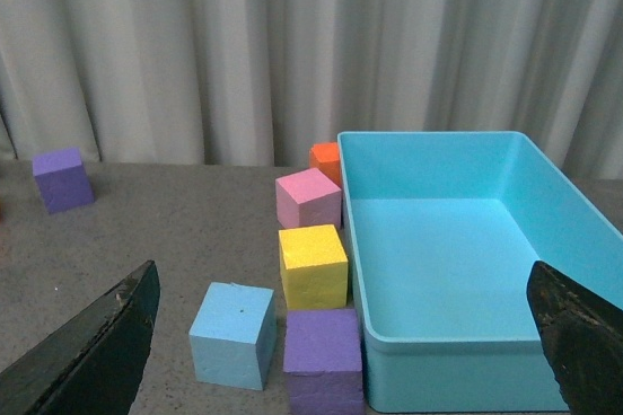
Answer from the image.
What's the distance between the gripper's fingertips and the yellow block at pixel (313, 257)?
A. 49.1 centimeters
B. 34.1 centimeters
B
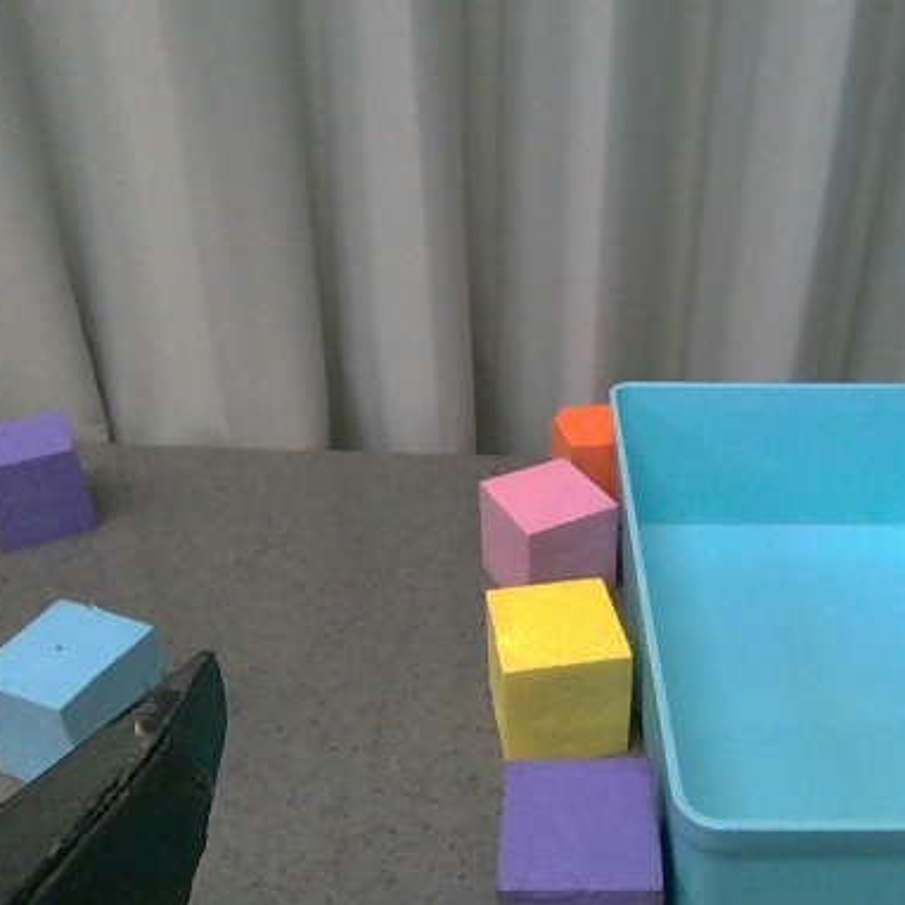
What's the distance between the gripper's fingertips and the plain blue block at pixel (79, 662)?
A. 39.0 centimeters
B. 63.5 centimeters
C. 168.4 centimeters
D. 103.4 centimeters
A
